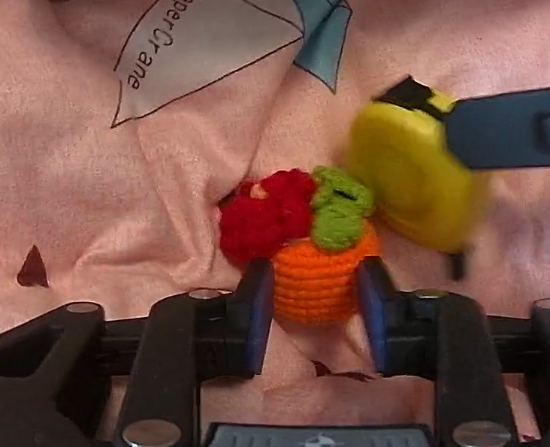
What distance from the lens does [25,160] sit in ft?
0.427

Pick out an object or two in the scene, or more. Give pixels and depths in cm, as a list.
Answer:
- orange crocheted fruit (317, 282): 14.2 cm

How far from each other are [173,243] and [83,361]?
0.267 feet

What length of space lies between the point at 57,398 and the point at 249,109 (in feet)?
0.425

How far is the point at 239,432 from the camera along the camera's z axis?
0.218ft

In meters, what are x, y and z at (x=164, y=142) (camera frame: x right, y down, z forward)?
(-0.035, -0.025, 0.173)

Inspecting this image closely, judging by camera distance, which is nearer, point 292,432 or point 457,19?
point 292,432

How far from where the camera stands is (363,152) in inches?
6.50

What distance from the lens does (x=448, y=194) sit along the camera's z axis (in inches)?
5.87

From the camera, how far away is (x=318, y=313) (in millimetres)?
146

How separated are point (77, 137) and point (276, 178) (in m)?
0.055

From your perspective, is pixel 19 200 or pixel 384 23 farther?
pixel 384 23

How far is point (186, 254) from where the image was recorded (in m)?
0.169

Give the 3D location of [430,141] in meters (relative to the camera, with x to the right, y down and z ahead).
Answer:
(0.042, -0.021, 0.144)

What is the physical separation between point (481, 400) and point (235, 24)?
0.494 ft

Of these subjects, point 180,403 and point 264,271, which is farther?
point 264,271

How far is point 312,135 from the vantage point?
7.52 inches

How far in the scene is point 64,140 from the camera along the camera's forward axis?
0.461 ft
